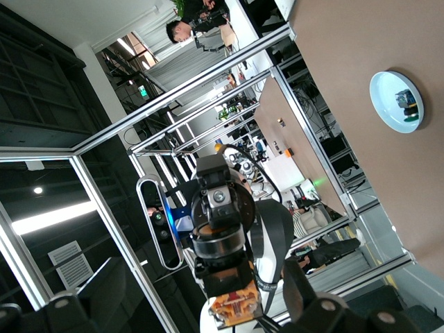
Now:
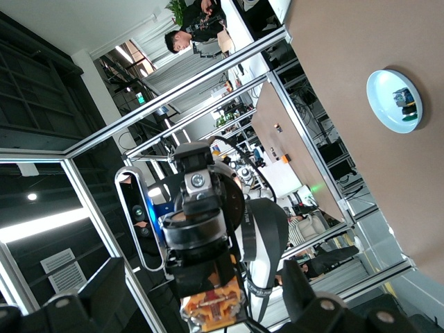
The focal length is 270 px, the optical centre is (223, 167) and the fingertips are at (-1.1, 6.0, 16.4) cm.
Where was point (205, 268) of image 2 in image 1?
[228, 274]
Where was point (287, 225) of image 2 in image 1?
[292, 224]
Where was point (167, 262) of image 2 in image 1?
[196, 268]
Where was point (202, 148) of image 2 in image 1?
[221, 166]
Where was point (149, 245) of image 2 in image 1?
[168, 247]
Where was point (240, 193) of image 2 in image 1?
[251, 199]
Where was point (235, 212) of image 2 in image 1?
[247, 217]
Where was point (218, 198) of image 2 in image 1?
[239, 213]
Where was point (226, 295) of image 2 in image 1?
[246, 296]
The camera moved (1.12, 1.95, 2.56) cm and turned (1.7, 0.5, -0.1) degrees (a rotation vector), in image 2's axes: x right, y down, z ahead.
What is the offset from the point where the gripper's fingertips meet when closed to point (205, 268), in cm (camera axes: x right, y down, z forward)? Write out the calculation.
Same point in image 1: (228, 274)
Lens distortion: small
With the camera's turn undone = (228, 274) rotated by (-1.7, -0.5, 0.1) degrees = (225, 283)
Parallax in x = 225 - 205 = 20 px
Pixels from centre = 225 - 223 = 2 px
Depth = (focal length * move right - pixels from centre * move ahead) / parallax = (270 * 1.12 - 2 * 2.56) / 20 = (302.4 - 5.12) / 20 = 297.28 / 20 = 14.9 cm
Right of the camera = (x - centre x) * depth / focal length = (205 - 223) * 14.9 / 270 = -1.0 cm
Down from the camera = (y - centre y) * depth / focal length = (268 - 167) * 14.9 / 270 = 5.6 cm
Offset = (right, down, depth) - fingertips = (-1.0, 5.6, 14.9) - (-1.1, 6.0, 16.4) = (0.1, -0.4, -1.5) cm
Between the fingers? yes
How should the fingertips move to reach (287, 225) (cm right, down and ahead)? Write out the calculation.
Same point in image 1: (292, 224)
Lens distortion: small
With the camera's turn undone = (292, 224) rotated by (-1.7, -0.5, 0.1) degrees = (290, 232)
Parallax in y = 232 - 225 = 7 px, too small to triangulate
Depth: about 40.8 cm
Right of the camera = (x - centre x) * depth / focal length = (287 - 223) * 40.8 / 270 = 9.7 cm
Down from the camera = (y - centre y) * depth / focal length = (225 - 167) * 40.8 / 270 = 8.8 cm
Offset = (right, down, depth) - fingertips = (9.7, 8.8, 40.8) - (-1.1, 6.0, 16.4) = (10.8, 2.8, 24.4) cm
Between the fingers? no
